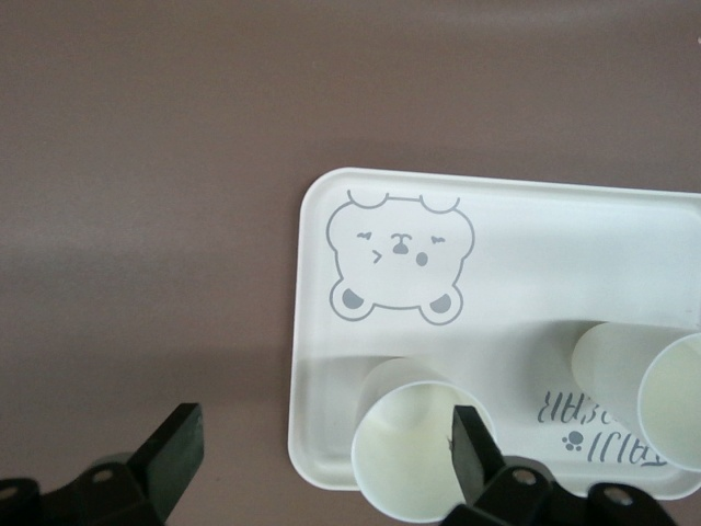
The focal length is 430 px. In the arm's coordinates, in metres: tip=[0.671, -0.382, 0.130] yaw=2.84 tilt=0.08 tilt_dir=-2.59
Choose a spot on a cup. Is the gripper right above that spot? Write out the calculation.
Cup: at (636, 369)
Spot straight below the gripper: (329, 352)
Error right in the picture ≈ 0.170 m
Error up in the picture ≈ 0.001 m
Picture right, in the arm's axes = (cos(yaw), sin(yaw)) = (cos(2.84), sin(2.84)) = (-0.955, 0.297)
Picture up, in the arm's axes = (-sin(yaw), cos(yaw)) = (-0.297, -0.955)
Move = error right · picture right + error up · picture up = 0.170 · (-0.955, 0.297) + 0.001 · (-0.297, -0.955) = (-0.163, 0.050) m
Goal = tip + move = (0.671, -0.382) + (-0.163, 0.050) = (0.508, -0.332) m
Length of the move = √((-0.163)² + 0.050²) = 0.170 m
Lined up (within 0.02 m)? 0.170 ≥ 0.02, so no
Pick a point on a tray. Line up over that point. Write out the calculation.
Tray: at (475, 276)
Spot straight below the gripper: (329, 352)
Error right in the picture ≈ 0.104 m
Error up in the picture ≈ 0.051 m
Picture right, in the arm's axes = (cos(yaw), sin(yaw)) = (cos(2.84), sin(2.84)) = (-0.955, 0.297)
Picture up, in the arm's axes = (-sin(yaw), cos(yaw)) = (-0.297, -0.955)
Move = error right · picture right + error up · picture up = 0.104 · (-0.955, 0.297) + 0.051 · (-0.297, -0.955) = (-0.114, -0.018) m
Goal = tip + move = (0.671, -0.382) + (-0.114, -0.018) = (0.557, -0.400) m
Length of the move = √((-0.114)² + (-0.018)²) = 0.115 m
Already lined up (within 0.02 m)? 0.115 ≥ 0.02, so no
